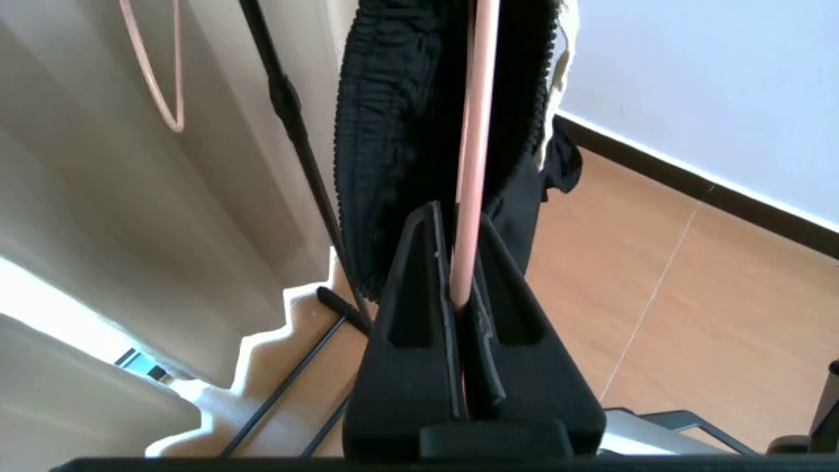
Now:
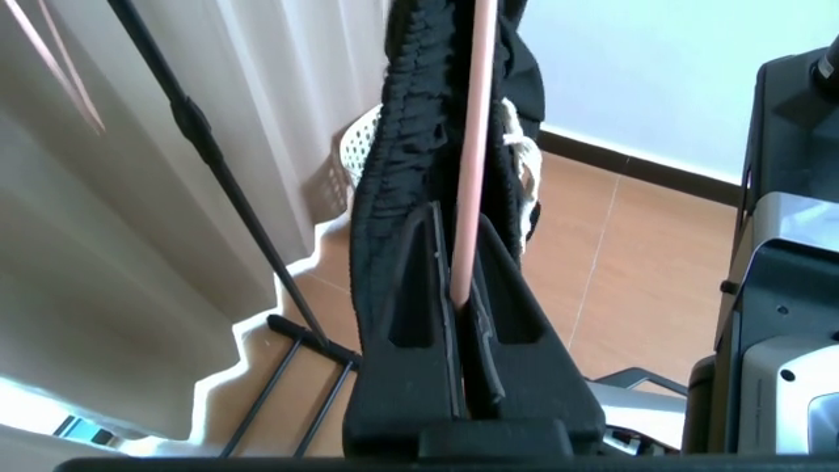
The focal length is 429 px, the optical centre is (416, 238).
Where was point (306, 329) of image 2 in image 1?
[352, 307]
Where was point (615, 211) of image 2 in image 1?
[688, 240]
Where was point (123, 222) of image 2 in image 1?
[203, 180]
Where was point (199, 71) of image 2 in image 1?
[293, 44]
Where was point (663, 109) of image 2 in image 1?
[766, 139]
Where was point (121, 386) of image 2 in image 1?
[180, 331]
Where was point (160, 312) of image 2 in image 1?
[223, 269]
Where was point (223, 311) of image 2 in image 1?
[278, 276]
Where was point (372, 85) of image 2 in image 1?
hidden
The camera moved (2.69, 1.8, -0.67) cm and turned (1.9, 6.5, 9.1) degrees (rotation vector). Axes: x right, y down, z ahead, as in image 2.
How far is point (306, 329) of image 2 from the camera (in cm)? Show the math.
Same point in image 1: (352, 307)
Lens distortion: small
With the camera's turn undone = (352, 307) rotated by (-1.9, -6.5, -9.1) degrees = (314, 337)
Shift in x = 314 − 306 = 8 px, too small to triangulate
Estimated depth ≈ 122.5 cm
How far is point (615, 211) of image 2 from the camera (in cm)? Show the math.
Same point in image 1: (688, 240)
Lens distortion: small
With the camera's turn undone = (688, 240) rotated by (-1.9, -6.5, -9.1) degrees = (622, 217)
Shift in x = 622 − 615 = 7 px, too small to triangulate
Estimated depth ≈ 144.8 cm
